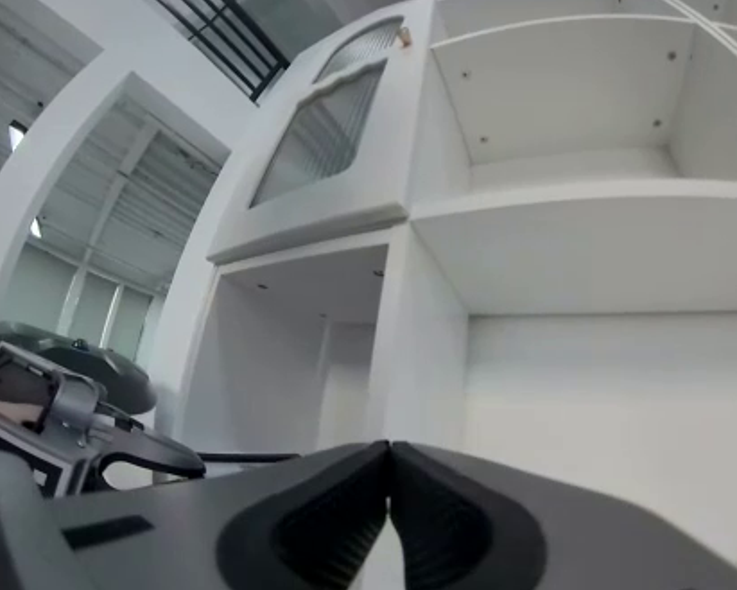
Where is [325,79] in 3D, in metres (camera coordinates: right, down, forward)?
(-0.079, -0.366, 0.393)

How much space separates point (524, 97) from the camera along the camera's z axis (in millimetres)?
326

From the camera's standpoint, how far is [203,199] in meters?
2.393

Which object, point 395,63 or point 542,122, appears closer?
point 395,63

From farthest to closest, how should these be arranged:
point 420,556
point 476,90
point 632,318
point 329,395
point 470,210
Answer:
1. point 329,395
2. point 476,90
3. point 632,318
4. point 470,210
5. point 420,556

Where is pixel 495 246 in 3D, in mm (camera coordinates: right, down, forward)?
(104, -41, 205)

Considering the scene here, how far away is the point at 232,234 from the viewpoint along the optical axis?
1.055 feet

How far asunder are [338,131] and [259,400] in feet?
1.233

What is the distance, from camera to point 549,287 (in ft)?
0.823

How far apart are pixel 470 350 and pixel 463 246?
20.5cm

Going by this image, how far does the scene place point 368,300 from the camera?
0.345m

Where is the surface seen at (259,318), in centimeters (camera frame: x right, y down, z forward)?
(-16.0, 3.3, 38.3)

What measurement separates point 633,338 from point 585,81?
1.233ft

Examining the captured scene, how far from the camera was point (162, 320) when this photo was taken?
3.692 ft

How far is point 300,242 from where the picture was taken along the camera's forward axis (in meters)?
0.259

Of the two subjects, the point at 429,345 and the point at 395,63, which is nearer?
the point at 429,345

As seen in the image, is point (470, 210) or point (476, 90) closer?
point (470, 210)

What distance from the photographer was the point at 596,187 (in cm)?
13.0

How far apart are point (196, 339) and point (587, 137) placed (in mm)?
678

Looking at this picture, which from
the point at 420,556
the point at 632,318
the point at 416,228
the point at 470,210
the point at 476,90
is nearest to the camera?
the point at 420,556

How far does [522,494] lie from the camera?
57 millimetres

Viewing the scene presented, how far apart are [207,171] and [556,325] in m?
2.600

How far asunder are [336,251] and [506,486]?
0.206 metres
